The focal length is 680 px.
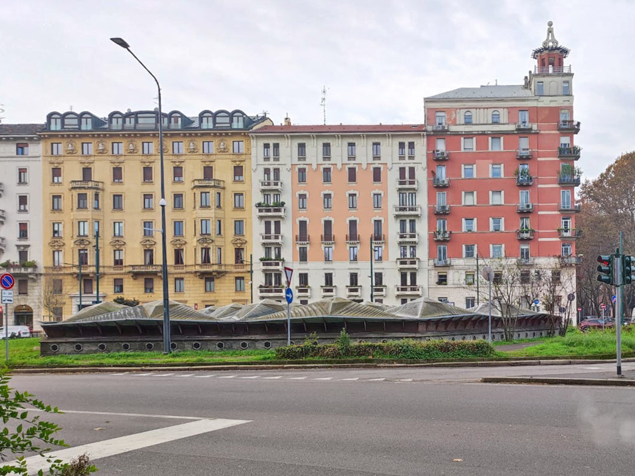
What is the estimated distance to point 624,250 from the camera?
64310mm

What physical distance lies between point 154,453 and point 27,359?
1892 centimetres

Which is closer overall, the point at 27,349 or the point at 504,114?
the point at 27,349

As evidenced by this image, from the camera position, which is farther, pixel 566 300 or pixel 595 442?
pixel 566 300

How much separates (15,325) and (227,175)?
2433cm

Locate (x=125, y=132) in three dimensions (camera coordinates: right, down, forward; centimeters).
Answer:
(-1924, -1053, 6821)

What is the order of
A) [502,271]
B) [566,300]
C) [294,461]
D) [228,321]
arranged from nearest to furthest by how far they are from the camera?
[294,461] < [228,321] < [502,271] < [566,300]

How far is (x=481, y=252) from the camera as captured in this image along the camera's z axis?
222ft

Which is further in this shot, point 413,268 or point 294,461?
point 413,268

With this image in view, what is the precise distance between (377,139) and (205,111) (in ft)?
58.7

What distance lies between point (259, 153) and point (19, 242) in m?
25.7

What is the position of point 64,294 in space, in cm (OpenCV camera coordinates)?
(-2490, 554, 6711)

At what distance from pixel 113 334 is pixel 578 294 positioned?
57737 millimetres

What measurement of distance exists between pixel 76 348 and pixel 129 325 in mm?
2226

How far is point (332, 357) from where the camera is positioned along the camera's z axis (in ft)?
71.1

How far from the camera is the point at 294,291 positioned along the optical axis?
2655 inches

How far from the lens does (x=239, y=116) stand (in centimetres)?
6991

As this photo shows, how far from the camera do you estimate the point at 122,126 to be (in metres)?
69.4

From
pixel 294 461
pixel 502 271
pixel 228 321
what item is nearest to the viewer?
pixel 294 461

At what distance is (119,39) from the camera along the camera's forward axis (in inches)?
908

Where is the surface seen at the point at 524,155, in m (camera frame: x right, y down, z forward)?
(20.41, -8.13, 66.97)

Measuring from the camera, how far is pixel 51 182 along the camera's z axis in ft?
226

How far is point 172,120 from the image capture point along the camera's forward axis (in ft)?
231
